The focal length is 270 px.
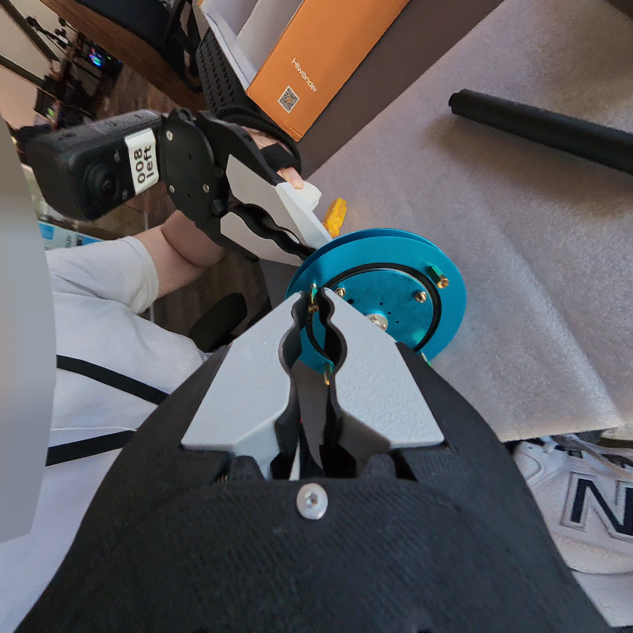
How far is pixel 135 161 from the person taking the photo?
0.606ft

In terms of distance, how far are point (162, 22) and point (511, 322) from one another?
2.178 m

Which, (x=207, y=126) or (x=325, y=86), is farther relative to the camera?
(x=325, y=86)

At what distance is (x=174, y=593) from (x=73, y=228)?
10.812ft

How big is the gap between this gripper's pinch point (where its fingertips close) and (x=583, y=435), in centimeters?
26.1

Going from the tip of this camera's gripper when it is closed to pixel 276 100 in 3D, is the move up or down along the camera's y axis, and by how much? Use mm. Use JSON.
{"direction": "up", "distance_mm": 234}

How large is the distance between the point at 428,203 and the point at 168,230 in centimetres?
37.9

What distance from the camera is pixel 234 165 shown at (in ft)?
0.600

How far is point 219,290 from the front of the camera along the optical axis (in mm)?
1790

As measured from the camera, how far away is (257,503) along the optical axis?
5.0cm

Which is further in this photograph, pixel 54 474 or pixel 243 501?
pixel 54 474

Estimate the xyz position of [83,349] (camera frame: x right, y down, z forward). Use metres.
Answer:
(-0.257, 0.037, 0.294)

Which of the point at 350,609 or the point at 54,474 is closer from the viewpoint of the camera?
the point at 350,609

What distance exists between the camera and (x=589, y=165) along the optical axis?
0.544 ft

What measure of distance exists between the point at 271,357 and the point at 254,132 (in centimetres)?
23.1

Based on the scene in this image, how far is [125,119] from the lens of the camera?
0.183 m

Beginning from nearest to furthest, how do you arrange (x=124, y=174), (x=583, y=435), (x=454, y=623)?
(x=454, y=623) < (x=124, y=174) < (x=583, y=435)

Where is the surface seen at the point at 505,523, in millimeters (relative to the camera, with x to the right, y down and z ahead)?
(36, 39, 50)

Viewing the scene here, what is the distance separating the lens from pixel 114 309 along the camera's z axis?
35.2 centimetres

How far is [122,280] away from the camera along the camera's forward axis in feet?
1.249

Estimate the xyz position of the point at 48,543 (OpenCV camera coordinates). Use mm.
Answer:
(-213, 180, 211)

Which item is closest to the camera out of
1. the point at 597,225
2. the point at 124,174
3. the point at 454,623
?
the point at 454,623

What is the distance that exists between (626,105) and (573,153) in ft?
0.114

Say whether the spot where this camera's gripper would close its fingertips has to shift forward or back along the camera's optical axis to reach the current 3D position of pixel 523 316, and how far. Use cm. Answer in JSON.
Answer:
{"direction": "forward", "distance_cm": 2.1}

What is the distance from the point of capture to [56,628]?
0.038m

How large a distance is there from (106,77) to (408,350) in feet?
22.812

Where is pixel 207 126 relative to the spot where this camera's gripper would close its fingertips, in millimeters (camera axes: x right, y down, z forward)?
(-72, -115, 26)
